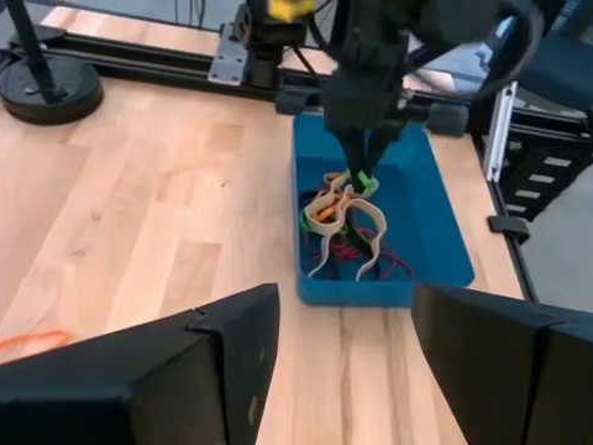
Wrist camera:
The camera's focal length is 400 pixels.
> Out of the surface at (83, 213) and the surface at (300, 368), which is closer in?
It's the surface at (300, 368).
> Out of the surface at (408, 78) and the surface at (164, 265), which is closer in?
It's the surface at (164, 265).
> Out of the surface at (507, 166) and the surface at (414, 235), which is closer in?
It's the surface at (414, 235).
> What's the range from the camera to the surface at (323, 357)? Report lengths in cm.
Roughly 40.1 cm.
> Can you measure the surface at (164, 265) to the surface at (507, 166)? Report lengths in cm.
approx 61.5 cm
